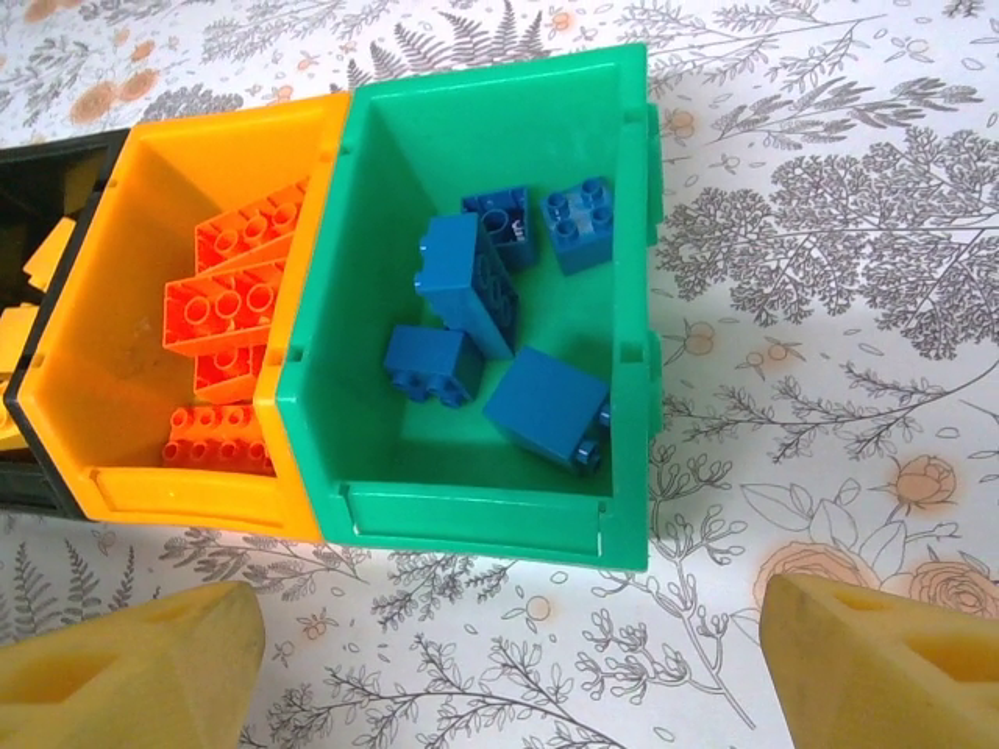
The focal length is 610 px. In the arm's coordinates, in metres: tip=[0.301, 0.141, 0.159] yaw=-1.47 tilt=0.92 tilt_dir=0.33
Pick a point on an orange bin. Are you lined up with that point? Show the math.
Orange bin: at (188, 498)
Where the gripper would land, going straight down: (625, 636)
Gap right in the picture ≈ -0.166 m
Gap up in the picture ≈ 0.055 m
Picture right, in the arm's axes = (cos(yaw), sin(yaw)) = (cos(-1.47), sin(-1.47)) = (0.101, -0.995)
Picture up, in the arm's axes = (-sin(yaw), cos(yaw)) = (0.995, 0.101)
Move = gap right · picture right + gap up · picture up = -0.166 · (0.101, -0.995) + 0.055 · (0.995, 0.101) = (0.038, 0.171) m
Goal = tip + move = (0.301, 0.141) + (0.038, 0.171) = (0.339, 0.312) m
Length of the move = √(0.038² + 0.171²) = 0.175 m
Lined up (within 0.02 m)? 0.175 ≥ 0.02, so no
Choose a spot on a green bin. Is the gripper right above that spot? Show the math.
Green bin: at (469, 515)
Where the gripper would land, going straight down: (625, 636)
Gap right in the picture ≈ -0.044 m
Gap up in the picture ≈ 0.039 m
Picture right, in the arm's axes = (cos(yaw), sin(yaw)) = (cos(-1.47), sin(-1.47)) = (0.101, -0.995)
Picture up, in the arm's axes = (-sin(yaw), cos(yaw)) = (0.995, 0.101)
Move = gap right · picture right + gap up · picture up = -0.044 · (0.101, -0.995) + 0.039 · (0.995, 0.101) = (0.034, 0.048) m
Goal = tip + move = (0.301, 0.141) + (0.034, 0.048) = (0.335, 0.189) m
Length of the move = √(0.034² + 0.048²) = 0.059 m
Lined up (within 0.02 m)? 0.059 ≥ 0.02, so no
